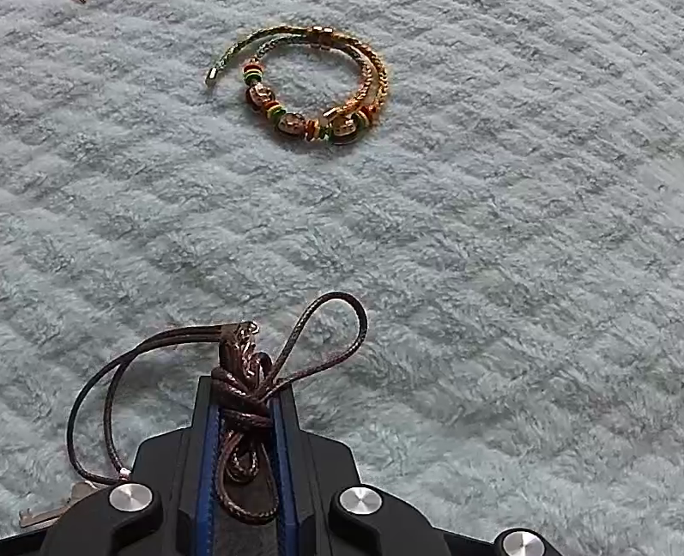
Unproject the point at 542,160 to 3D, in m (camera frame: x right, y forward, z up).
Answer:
(0.072, 0.175, 0.040)

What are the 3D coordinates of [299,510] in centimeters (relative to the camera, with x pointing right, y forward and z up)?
(-0.5, 7.7, -3.6)

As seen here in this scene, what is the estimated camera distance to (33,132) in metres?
0.161

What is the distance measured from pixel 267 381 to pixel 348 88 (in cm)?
11.2

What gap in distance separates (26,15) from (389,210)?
0.190 meters

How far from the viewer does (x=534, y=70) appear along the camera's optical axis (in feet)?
0.647

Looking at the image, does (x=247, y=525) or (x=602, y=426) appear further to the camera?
(x=602, y=426)

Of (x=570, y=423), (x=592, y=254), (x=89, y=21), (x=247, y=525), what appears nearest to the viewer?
(x=247, y=525)

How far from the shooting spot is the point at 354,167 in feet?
0.540

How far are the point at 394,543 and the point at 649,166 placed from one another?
18.1 cm

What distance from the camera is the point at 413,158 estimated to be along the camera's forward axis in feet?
0.553

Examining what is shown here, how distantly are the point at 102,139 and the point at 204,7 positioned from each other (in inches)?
3.17

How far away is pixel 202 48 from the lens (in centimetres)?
18.4

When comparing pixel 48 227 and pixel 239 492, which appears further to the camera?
pixel 48 227

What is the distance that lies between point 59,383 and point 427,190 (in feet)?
0.399

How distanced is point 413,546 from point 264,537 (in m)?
0.057

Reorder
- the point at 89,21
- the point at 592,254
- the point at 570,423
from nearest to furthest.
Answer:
the point at 570,423 → the point at 592,254 → the point at 89,21

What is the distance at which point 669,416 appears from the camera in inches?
5.41

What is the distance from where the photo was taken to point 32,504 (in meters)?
0.108

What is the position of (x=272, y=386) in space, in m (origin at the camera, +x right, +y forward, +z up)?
(-0.015, 0.116, -0.024)

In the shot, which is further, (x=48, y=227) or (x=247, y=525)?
(x=48, y=227)

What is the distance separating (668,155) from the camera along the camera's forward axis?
0.188 m

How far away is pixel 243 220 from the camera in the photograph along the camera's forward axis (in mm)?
150
